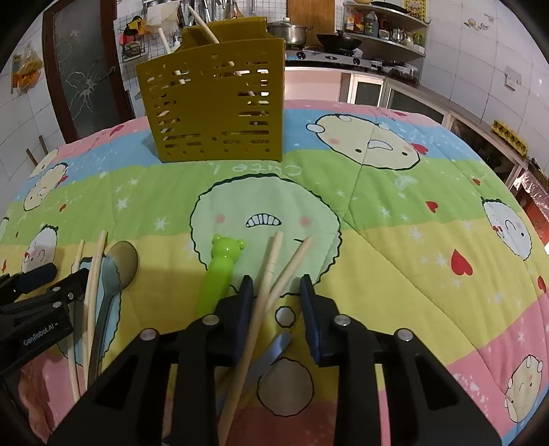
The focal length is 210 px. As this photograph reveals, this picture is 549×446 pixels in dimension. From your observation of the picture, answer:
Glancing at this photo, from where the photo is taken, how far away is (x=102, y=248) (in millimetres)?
139

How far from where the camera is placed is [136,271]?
0.128 meters

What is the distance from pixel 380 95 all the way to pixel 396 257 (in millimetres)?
1577

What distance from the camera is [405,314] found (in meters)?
0.108

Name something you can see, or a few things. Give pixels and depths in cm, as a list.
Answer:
- colourful cartoon quilt [395, 240]: 14.3 cm
- green bear-topped utensil [220, 271]: 12.5 cm

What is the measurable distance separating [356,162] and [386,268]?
0.127 meters

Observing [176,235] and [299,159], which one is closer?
[176,235]

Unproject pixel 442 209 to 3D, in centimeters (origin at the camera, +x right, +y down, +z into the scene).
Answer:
(16.4, -1.6, 16.0)

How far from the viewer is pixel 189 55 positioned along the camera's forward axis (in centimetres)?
13.5

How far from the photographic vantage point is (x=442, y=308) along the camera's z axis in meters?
0.104

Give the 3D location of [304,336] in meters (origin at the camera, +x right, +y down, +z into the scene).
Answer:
(0.016, 0.062, 0.106)

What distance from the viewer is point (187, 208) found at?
16.8cm

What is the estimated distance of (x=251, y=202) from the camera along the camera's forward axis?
172mm

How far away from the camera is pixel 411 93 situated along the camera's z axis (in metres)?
0.952

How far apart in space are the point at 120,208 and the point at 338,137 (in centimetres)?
26.8

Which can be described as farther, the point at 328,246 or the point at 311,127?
the point at 311,127

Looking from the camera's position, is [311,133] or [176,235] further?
[311,133]

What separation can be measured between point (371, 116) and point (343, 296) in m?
0.315
